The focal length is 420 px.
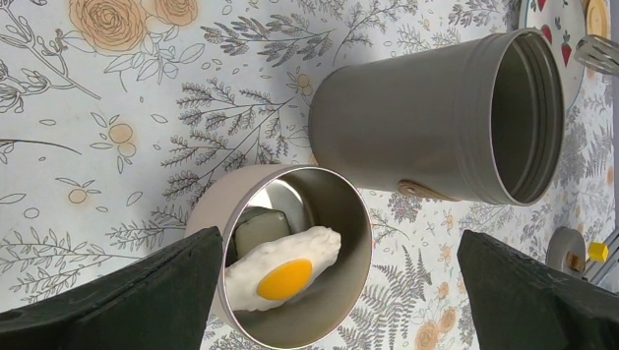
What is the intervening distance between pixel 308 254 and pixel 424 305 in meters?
0.229

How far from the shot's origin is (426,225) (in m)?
0.436

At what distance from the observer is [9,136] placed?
0.746 feet

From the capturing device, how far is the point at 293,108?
330 millimetres

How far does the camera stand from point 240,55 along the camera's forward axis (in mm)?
302

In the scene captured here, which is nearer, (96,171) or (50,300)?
(50,300)

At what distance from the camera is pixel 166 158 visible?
27.5 centimetres

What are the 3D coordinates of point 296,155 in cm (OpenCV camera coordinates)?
(-0.9, -1.5, 33.3)

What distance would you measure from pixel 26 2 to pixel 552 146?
32.0cm

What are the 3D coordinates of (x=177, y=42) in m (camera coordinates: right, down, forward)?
(-0.082, -0.083, 0.276)

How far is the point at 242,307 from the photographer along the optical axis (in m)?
0.276

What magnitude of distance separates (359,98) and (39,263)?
0.215 meters

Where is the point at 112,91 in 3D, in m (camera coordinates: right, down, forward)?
(-0.112, -0.048, 0.255)

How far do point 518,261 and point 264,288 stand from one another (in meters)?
0.195

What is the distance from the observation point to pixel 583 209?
711 mm

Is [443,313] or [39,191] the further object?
[443,313]

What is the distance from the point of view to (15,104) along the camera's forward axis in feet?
0.749

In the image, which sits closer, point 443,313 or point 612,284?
point 443,313

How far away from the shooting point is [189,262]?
0.404 feet

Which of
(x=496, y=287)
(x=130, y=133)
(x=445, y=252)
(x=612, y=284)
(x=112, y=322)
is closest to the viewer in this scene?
(x=112, y=322)

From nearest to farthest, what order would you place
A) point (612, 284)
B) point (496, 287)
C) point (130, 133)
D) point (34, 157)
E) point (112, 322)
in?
point (112, 322)
point (496, 287)
point (34, 157)
point (130, 133)
point (612, 284)

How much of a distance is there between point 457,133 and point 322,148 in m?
0.125

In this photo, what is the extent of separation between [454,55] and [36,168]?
238 mm
